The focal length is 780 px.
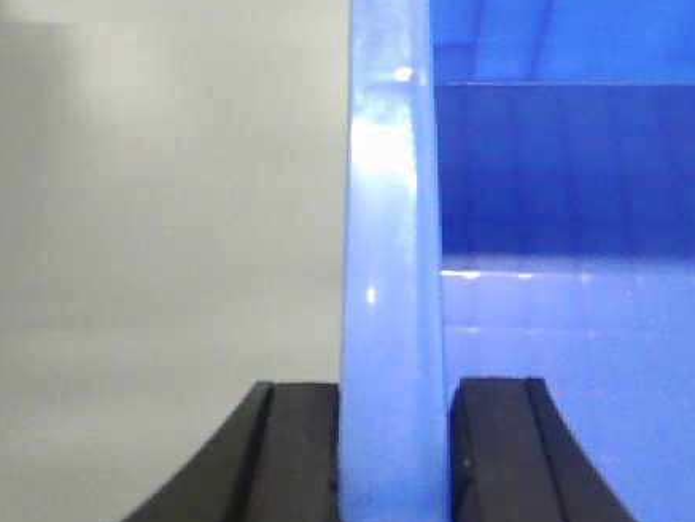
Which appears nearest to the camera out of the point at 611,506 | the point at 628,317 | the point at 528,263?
the point at 611,506

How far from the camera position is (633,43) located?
0.324m

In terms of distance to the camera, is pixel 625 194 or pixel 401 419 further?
pixel 625 194

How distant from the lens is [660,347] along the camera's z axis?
279mm

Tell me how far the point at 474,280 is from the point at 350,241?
0.285 m

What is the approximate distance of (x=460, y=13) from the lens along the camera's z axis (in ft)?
1.071

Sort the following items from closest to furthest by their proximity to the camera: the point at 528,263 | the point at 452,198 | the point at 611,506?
the point at 611,506, the point at 528,263, the point at 452,198

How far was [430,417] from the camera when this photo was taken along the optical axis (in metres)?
0.110

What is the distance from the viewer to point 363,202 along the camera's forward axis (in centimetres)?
11.2

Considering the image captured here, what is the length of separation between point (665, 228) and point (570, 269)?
6.6cm

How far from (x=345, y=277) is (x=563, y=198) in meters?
0.291

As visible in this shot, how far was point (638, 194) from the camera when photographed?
368mm

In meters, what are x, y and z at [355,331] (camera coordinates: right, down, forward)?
(0.001, 0.010, 0.110)

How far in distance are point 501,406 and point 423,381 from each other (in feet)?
0.038

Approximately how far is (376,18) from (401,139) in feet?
0.097

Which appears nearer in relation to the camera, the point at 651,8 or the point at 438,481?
the point at 438,481

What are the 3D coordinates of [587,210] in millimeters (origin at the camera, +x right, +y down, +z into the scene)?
(114, -24, 363)

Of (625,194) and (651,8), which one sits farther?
(625,194)

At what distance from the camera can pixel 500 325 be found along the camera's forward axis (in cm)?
34.8

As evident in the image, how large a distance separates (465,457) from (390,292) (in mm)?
23

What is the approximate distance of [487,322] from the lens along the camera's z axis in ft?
1.156

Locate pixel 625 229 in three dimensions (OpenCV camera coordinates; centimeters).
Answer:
(12.2, -1.4, 33.7)

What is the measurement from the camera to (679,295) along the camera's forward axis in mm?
296
